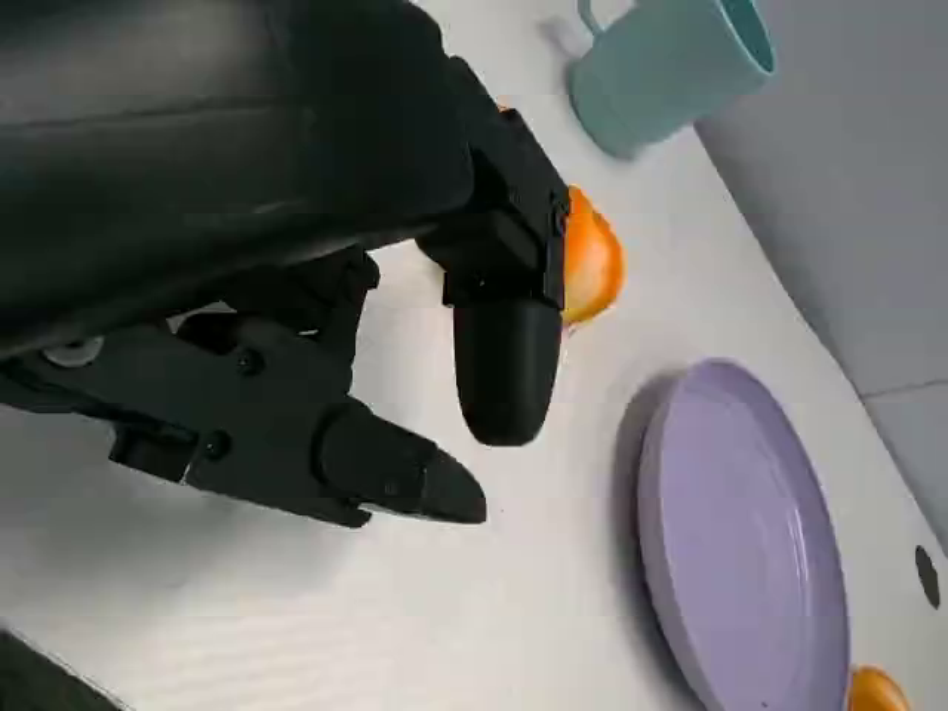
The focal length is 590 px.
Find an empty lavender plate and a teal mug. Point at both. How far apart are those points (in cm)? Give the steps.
Empty lavender plate: at (742, 532), depth: about 32.8 cm
Teal mug: at (665, 59), depth: about 30.1 cm
Gap across the image: about 26.0 cm
Depth gap = 32.8 - 30.1 = 2.7 cm
Total distance = sqrt(gap across the image^2 + depth gap^2) = sqrt(26.0^2 + 2.7^2) = 26.1 cm
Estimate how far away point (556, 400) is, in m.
0.260
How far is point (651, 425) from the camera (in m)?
0.272
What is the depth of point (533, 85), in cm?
32.6
